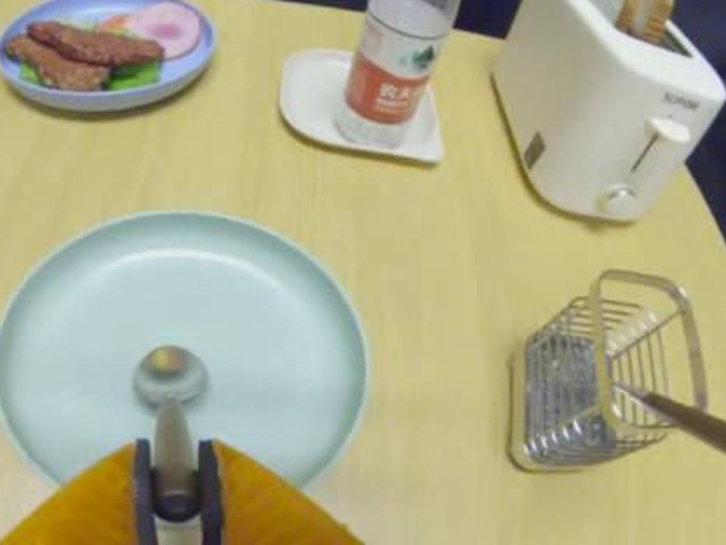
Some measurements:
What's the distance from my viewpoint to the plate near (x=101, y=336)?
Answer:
~0.287m
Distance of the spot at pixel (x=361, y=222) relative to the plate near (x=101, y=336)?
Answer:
~0.200m
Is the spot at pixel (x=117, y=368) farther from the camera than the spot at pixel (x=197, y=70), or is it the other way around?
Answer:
the spot at pixel (x=197, y=70)
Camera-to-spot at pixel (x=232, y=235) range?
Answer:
~0.334m
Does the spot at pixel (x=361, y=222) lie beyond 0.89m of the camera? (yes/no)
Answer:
no
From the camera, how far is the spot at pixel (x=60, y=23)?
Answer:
~0.410m
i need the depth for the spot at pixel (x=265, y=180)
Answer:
~0.400m
